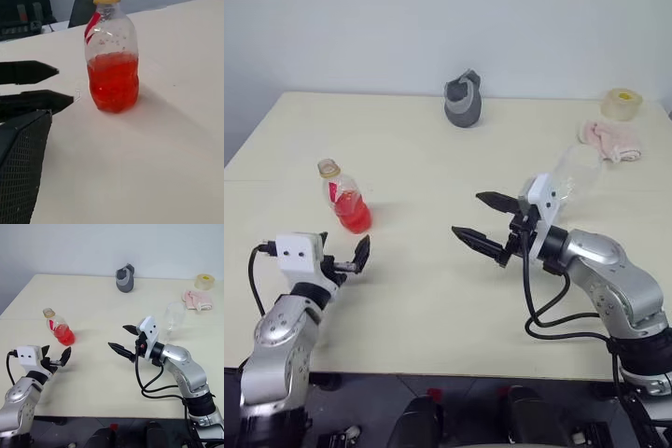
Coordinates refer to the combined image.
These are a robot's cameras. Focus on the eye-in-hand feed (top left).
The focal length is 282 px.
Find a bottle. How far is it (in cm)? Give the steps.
Pixel: (112, 54)
Opposite edges: (85, 50), (136, 45)
Size in pixels = √((136 − 85)² + (50 − 45)²) = 51 px
Physical size ≈ 6.6 cm
Depth = focal length × physical size ÷ size in pixels = 282 × 6.6 ÷ 51 = 36.5 cm
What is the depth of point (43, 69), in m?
0.34
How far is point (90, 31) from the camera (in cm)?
34.6
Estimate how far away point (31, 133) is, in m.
0.08
